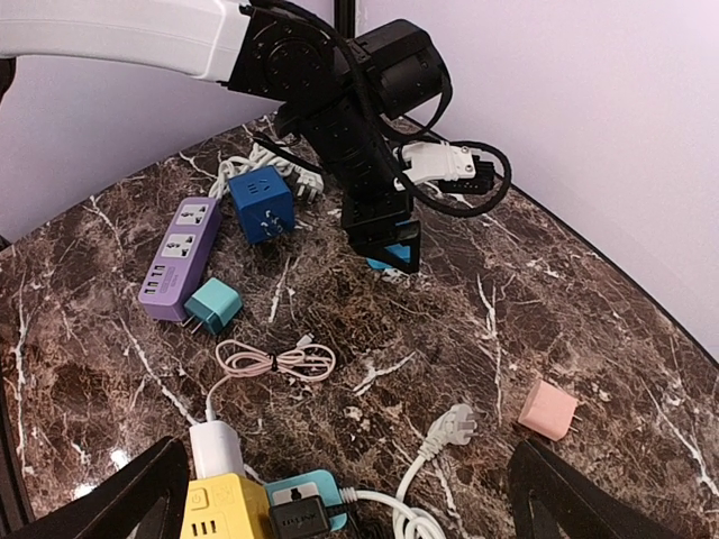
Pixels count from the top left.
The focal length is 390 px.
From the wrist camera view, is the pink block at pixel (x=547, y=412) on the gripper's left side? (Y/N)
N

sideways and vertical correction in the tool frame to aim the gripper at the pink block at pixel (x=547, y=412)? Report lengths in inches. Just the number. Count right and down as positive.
6.8, 5.9

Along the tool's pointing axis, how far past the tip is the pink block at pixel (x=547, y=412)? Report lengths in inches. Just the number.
5.8

